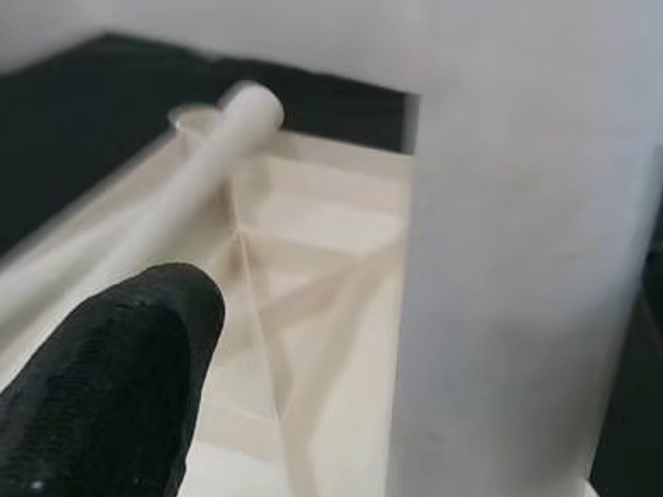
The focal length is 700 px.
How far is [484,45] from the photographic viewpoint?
7.8cm

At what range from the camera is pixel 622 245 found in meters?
0.086

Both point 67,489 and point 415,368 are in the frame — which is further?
point 415,368

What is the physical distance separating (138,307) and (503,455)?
5.4cm

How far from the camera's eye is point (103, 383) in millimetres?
72

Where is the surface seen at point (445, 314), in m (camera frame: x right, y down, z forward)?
(0.016, 0.009, 0.094)

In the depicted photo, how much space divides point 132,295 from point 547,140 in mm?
54

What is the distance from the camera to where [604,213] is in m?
0.083

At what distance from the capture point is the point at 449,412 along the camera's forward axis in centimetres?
9.9

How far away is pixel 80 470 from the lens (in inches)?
2.58

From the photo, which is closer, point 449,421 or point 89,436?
point 89,436

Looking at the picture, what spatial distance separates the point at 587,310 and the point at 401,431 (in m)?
0.037

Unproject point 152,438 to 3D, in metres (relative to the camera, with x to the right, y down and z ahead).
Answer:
(-0.019, 0.020, 0.077)

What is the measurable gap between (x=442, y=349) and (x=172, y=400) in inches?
1.45

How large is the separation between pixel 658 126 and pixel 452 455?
0.054m

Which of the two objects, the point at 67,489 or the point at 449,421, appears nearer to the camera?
the point at 67,489

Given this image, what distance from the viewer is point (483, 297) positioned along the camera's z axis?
0.090 metres

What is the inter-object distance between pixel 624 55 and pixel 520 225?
2.4cm

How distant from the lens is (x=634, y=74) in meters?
0.075

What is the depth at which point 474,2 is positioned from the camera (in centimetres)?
7.7

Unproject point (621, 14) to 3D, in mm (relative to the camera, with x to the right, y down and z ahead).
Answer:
(32, -26, 72)
